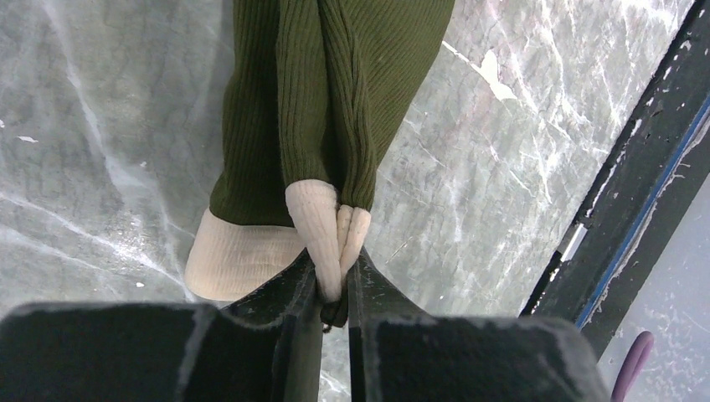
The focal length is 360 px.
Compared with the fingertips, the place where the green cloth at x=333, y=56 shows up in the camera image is higher.
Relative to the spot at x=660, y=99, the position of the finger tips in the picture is lower.
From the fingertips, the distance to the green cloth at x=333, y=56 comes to 7.3 cm.
